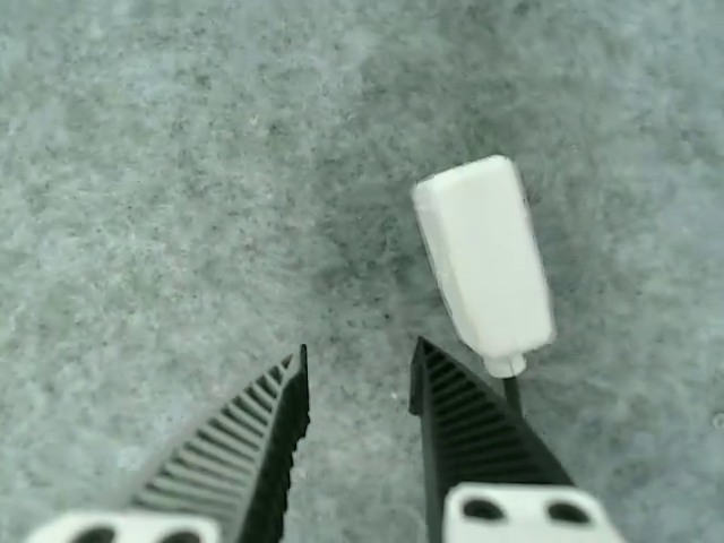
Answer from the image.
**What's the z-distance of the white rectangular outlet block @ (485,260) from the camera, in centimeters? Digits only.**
11.7

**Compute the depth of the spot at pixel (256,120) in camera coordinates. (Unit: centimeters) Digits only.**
13.6

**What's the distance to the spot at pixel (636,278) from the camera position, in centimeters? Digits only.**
14.7

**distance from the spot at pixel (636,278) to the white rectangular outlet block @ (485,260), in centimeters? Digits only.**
5.9

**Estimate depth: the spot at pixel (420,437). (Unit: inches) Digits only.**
5.6

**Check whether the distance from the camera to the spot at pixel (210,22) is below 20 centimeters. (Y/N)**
Y.

